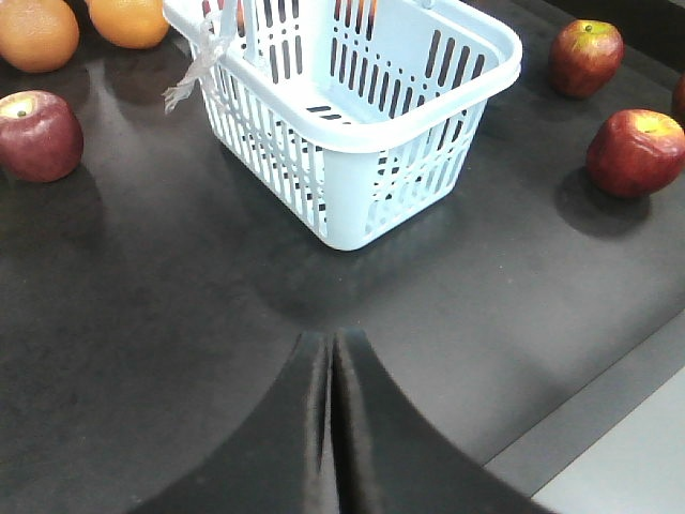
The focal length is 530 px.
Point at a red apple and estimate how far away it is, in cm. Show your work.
Location: (41, 134)
Endpoints: (41, 91), (41, 181)
Size in pixels = 181 - 91 = 90 px
Actual size ~ 8.2 cm
Depth = focal length * actual size / size in pixels = 530 * 8.2 / 90 = 48.3 cm
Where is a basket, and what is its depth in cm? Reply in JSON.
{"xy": [348, 102], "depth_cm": 58.3}
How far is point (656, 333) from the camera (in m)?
0.401
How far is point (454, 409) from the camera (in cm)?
36.6
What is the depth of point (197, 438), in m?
0.351
